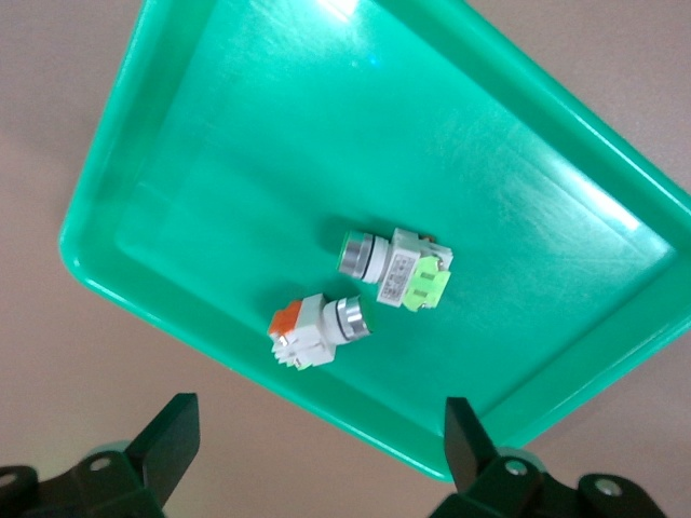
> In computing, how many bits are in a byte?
Eight bits
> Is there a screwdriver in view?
No
> Verify: point (143, 250) has smaller depth from the camera than point (667, 204). Answer yes or no.
no
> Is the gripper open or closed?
Open
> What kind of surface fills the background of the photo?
It is a plain pinkish-beige surface.
> is point (219, 376) nearer to camera compared to the green tray located at (161, 130)
Answer yes or no.
no
